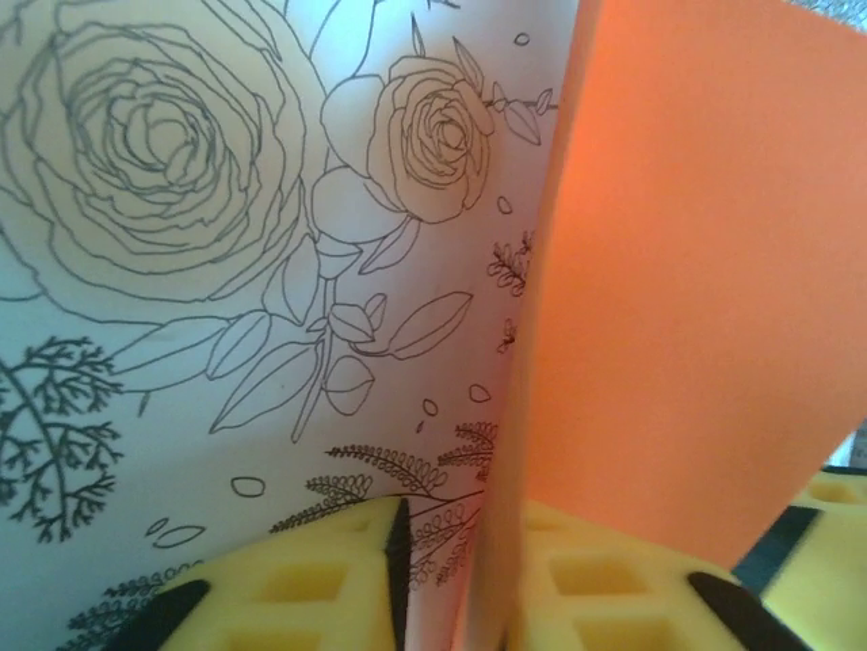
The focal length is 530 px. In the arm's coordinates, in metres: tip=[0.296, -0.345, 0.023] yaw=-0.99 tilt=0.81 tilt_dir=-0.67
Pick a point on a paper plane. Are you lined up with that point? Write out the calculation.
Paper plane: pixel (678, 271)
Spot straight below the gripper: (418, 503)
Error right in the image ≈ 0.049 m
Error up in the image ≈ 0.041 m
Image right, in the arm's axes = (cos(yaw), sin(yaw)) = (cos(-0.99), sin(-0.99)) = (0.549, -0.836)
Image up, in the arm's axes = (-sin(yaw), cos(yaw)) = (0.836, 0.549)
Move = error right × image right + error up × image up = 0.049 × (0.549, -0.836) + 0.041 × (0.836, 0.549) = (0.061, -0.018) m
New position = tip + move = (0.296, -0.345) + (0.061, -0.018) = (0.357, -0.363) m
Length of the move = √(0.061² + (-0.018)²) = 0.064 m
Lined up (within 0.02 m)? 0.064 ≥ 0.02, so no
